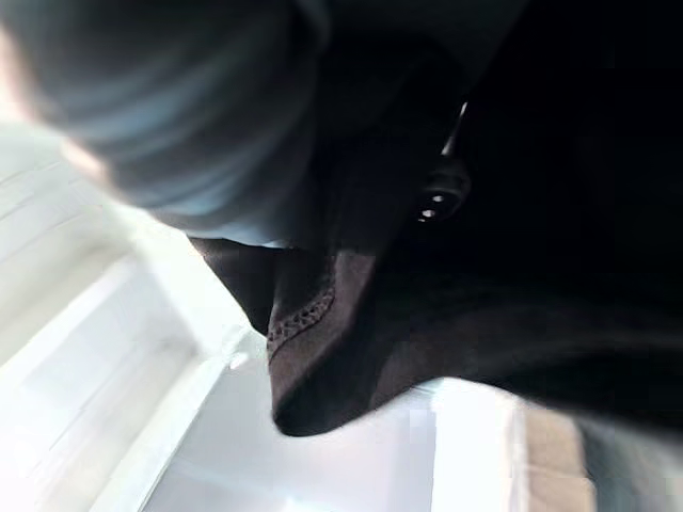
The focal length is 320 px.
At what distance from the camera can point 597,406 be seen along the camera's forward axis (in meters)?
0.080

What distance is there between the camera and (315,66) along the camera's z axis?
0.219ft

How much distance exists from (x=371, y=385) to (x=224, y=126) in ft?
0.266

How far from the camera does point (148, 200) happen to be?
0.247 ft

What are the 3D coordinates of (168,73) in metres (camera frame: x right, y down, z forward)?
(-0.027, -0.032, 0.053)

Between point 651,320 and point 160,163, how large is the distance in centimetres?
12.7

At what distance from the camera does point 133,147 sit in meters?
0.063

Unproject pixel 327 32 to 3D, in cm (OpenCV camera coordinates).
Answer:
(-0.1, -4.7, 6.4)

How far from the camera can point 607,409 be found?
79 millimetres

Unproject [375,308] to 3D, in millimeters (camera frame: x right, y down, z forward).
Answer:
(13, 12, 95)

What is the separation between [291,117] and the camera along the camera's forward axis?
0.226ft

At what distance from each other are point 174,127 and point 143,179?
1.6cm

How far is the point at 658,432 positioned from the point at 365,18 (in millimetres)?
123

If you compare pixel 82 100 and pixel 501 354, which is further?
pixel 501 354

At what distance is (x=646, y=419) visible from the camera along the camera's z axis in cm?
7.7

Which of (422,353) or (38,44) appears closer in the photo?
(38,44)

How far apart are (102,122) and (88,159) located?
1.4 cm

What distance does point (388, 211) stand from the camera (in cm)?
8.5

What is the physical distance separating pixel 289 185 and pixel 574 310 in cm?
8.5

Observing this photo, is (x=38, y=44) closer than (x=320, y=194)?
Yes

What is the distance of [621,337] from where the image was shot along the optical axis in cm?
8.4
